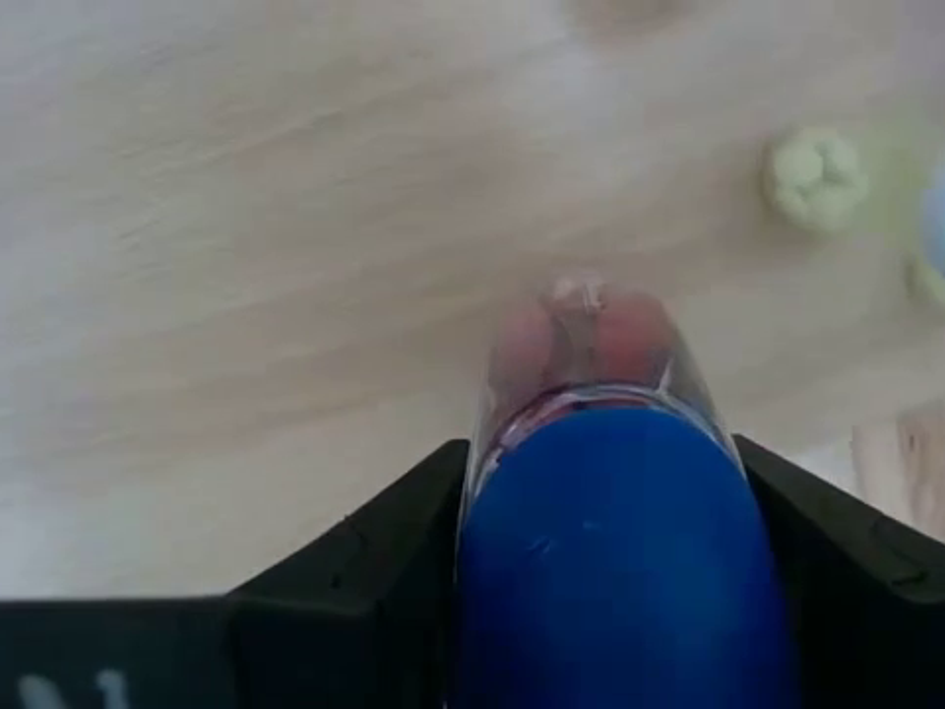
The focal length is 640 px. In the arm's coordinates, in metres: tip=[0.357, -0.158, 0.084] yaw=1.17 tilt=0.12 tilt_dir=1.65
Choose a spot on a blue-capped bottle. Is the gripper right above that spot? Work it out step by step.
Blue-capped bottle: pixel (607, 491)
Where the gripper would land: (589, 465)
Offset right in the picture ≈ -0.005 m, ignoring height (the point only appears right of the landing spot because of the viewpoint)
Offset up in the picture ≈ 0.015 m, ignoring height (the point only appears below the landing spot because of the viewpoint)
Picture right, in the arm's axes = (cos(yaw), sin(yaw)) = (cos(1.17), sin(1.17)) = (0.390, 0.921)
Picture up, in the arm's axes = (-sin(yaw), cos(yaw)) = (-0.921, 0.390)
Move = offset right × picture right + offset up × picture up = -0.005 × (0.390, 0.921) + 0.015 × (-0.921, 0.390) = (-0.016, 0.001) m
Goal = tip + move = (0.357, -0.158) + (-0.016, 0.001) = (0.341, -0.157) m
Length of the move = √((-0.016)² + 0.001²) = 0.016 m
Lined up (within 0.02 m)? 0.016 < 0.02, so yes
